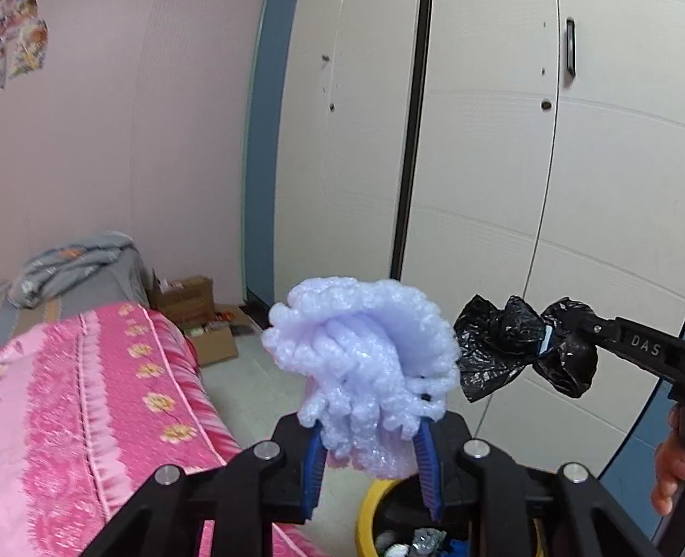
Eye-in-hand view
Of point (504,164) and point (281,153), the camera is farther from point (281,153).
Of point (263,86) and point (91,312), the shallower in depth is point (91,312).
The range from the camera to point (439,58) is 70 centimetres.
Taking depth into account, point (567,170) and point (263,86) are 145 centimetres apart.
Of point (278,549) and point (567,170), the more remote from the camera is point (567,170).
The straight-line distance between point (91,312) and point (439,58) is 114 centimetres.
